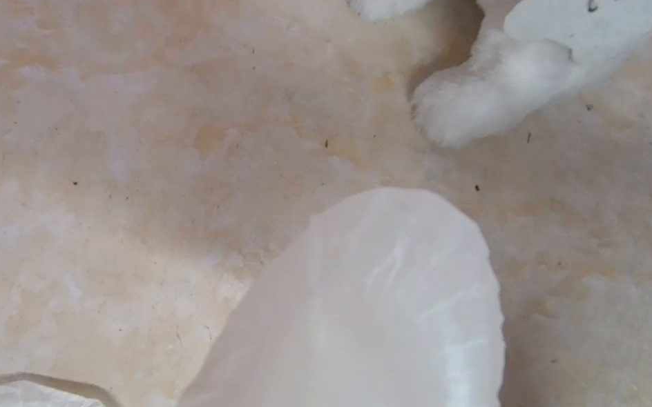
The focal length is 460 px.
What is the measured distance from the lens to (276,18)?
29.7cm

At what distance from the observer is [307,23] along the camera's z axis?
30.4 cm

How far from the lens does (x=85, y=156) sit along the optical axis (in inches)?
9.42

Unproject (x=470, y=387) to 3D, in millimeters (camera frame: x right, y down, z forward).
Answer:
(36, 46, 133)

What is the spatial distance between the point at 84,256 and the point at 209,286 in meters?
0.070

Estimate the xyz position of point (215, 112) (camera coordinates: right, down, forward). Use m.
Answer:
(-0.066, -0.050, 0.271)

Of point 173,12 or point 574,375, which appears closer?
point 173,12

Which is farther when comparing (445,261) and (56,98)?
(56,98)

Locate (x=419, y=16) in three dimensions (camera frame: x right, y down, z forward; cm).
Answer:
(5.3, -10.9, 33.0)

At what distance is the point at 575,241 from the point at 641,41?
0.398 ft

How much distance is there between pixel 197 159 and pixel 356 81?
0.109 metres

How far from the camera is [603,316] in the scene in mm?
328

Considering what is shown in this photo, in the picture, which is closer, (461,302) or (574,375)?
(461,302)

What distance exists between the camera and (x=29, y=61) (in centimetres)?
24.0

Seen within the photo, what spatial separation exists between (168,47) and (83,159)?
0.264 feet

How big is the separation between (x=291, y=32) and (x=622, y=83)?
8.68 inches

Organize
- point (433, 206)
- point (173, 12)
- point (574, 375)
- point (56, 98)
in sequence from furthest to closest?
point (574, 375) → point (173, 12) → point (56, 98) → point (433, 206)

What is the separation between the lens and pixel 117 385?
0.721 ft

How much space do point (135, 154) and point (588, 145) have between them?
28.3 centimetres

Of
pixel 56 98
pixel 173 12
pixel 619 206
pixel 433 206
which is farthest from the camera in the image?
pixel 619 206

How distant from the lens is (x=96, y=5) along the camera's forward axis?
0.855 ft

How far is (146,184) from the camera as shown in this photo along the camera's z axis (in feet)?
0.813

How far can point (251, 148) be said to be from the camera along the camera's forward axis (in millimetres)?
274
